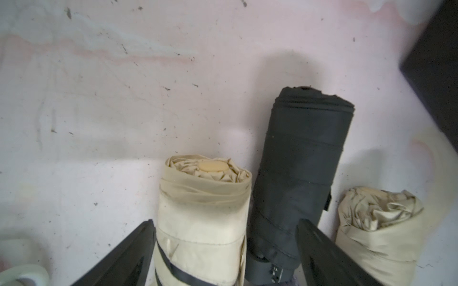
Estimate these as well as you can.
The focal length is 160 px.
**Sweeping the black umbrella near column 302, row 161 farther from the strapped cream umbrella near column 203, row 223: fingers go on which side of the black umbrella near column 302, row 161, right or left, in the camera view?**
left

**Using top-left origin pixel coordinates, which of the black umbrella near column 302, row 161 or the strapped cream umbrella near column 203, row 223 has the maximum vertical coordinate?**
the strapped cream umbrella

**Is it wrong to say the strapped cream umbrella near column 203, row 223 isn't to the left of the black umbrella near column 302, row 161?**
yes

